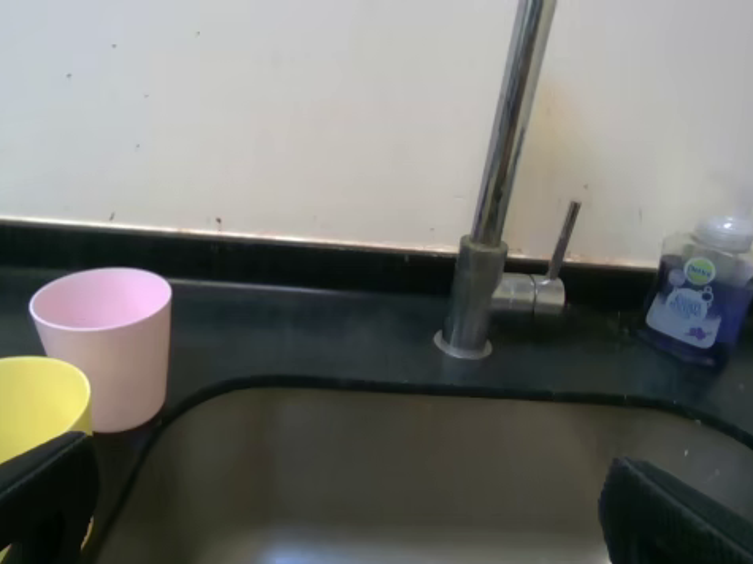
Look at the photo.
depth reading for the pink cup @ <103, 308> ... 33.8 cm.
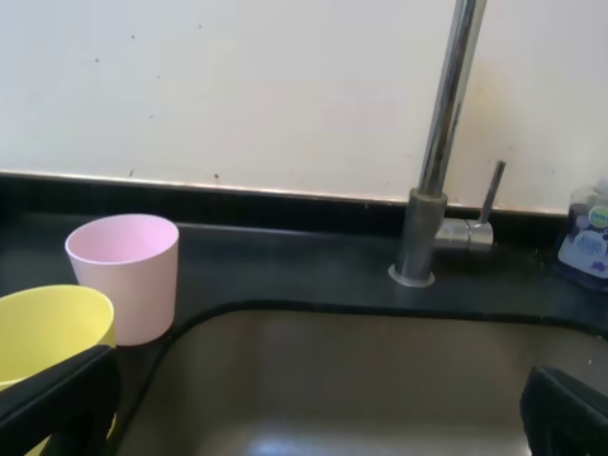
depth reading for the yellow cup @ <42, 323> ... 25.2 cm.
